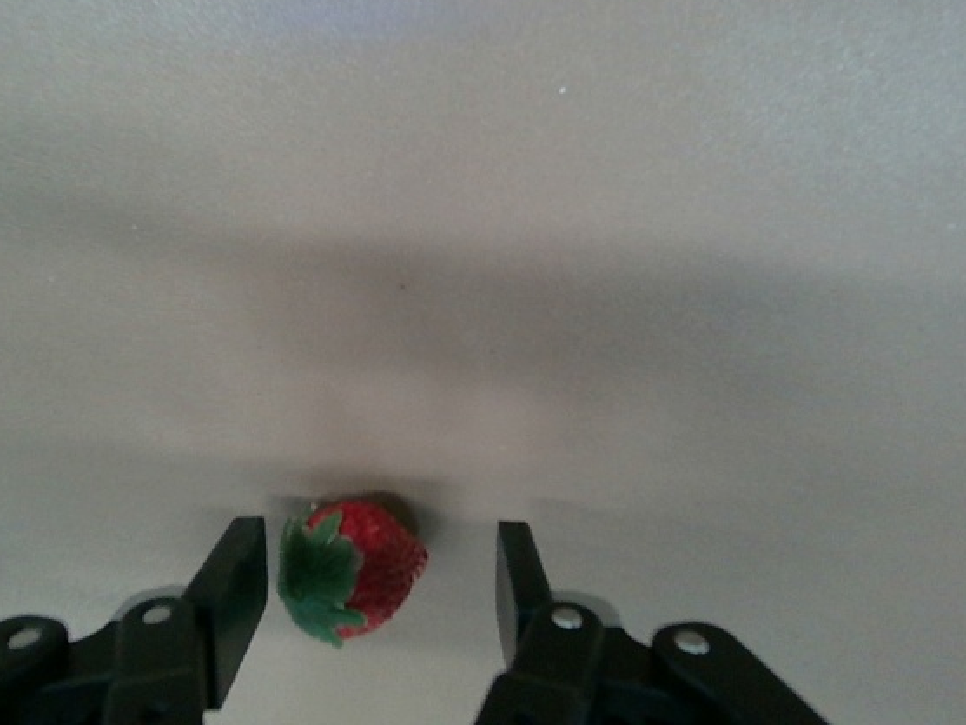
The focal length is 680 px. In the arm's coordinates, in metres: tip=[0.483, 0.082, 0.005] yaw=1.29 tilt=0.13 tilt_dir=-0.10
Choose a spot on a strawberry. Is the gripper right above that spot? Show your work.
Strawberry: pixel (351, 564)
Where the gripper would land: (384, 555)
Gap right in the picture ≈ -0.007 m
Gap up in the picture ≈ 0.007 m
Picture right, in the arm's axes = (cos(yaw), sin(yaw)) = (cos(1.29), sin(1.29)) = (0.277, 0.961)
Picture up, in the arm's axes = (-sin(yaw), cos(yaw)) = (-0.961, 0.277)
Move = gap right * picture right + gap up * picture up = -0.007 * (0.277, 0.961) + 0.007 * (-0.961, 0.277) = (-0.009, -0.005) m
Target = tip + move = (0.483, 0.082) + (-0.009, -0.005) = (0.474, 0.077) m
Distance to move = sqrt((-0.009)^2 + (-0.005)^2) = 0.010 m
Lined up (within 0.02 m)? 0.010 < 0.02, so yes
